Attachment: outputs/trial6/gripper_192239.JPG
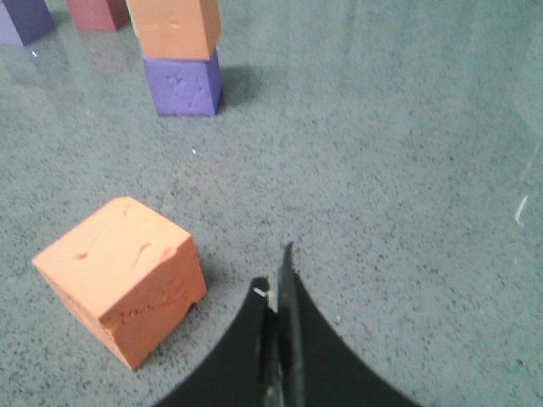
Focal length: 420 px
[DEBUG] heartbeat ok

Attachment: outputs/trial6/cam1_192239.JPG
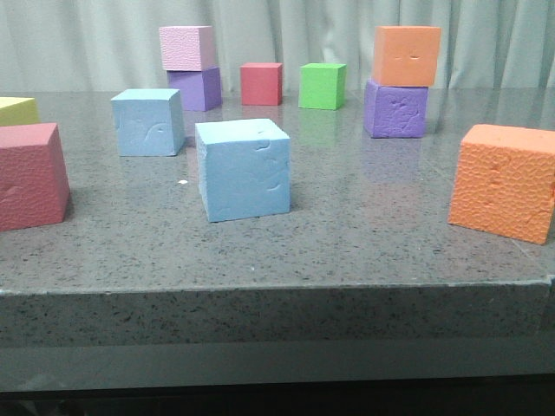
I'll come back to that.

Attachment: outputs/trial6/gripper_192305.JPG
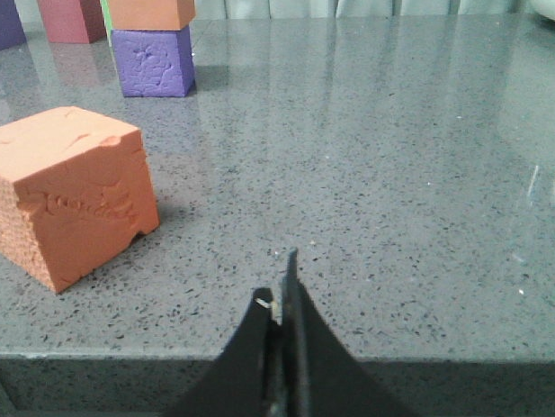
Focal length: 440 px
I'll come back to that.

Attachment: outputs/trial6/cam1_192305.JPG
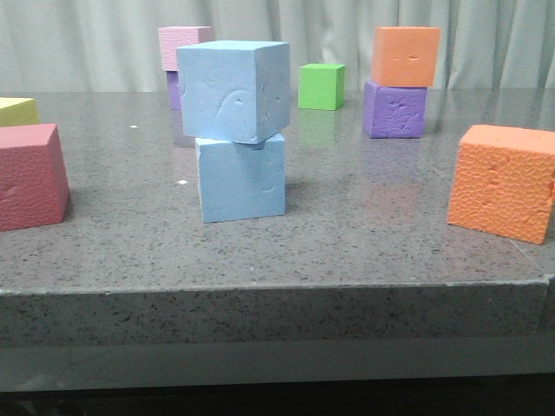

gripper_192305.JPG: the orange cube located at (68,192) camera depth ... 19.2 centimetres
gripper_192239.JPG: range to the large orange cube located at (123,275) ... 21.7 centimetres
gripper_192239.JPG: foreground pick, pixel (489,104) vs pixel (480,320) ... Pixel (480,320)
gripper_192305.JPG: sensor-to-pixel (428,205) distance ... 26.0 centimetres
